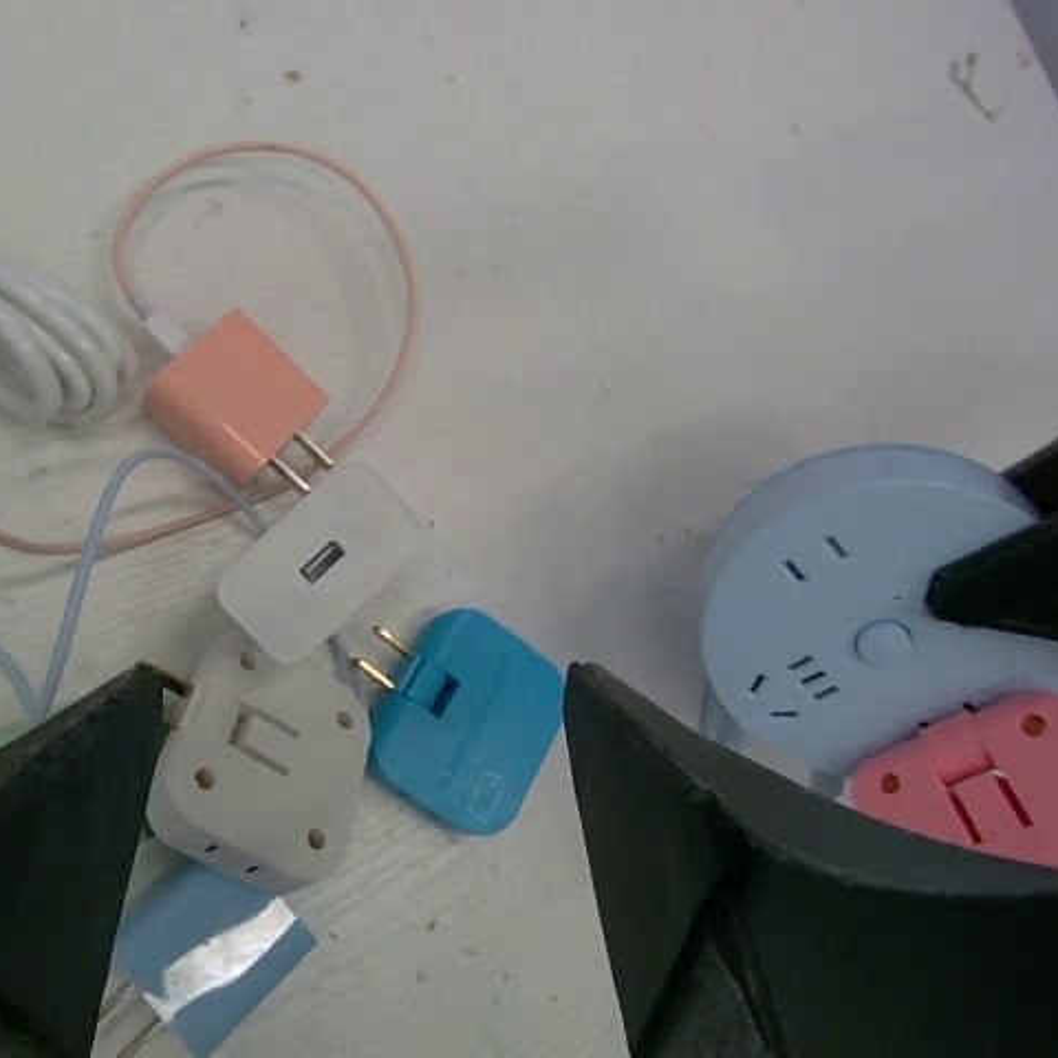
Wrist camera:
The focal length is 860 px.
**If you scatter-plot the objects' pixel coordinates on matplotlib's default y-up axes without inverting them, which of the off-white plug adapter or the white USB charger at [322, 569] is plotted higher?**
The off-white plug adapter.

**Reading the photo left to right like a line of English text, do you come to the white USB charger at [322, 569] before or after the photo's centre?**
Before.

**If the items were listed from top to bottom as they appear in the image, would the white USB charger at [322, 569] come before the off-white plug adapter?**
Yes.

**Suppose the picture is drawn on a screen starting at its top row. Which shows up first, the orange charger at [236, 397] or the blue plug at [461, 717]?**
The orange charger.

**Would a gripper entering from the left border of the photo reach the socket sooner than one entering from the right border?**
No.

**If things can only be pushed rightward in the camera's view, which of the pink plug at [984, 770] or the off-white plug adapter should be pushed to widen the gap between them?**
The pink plug.

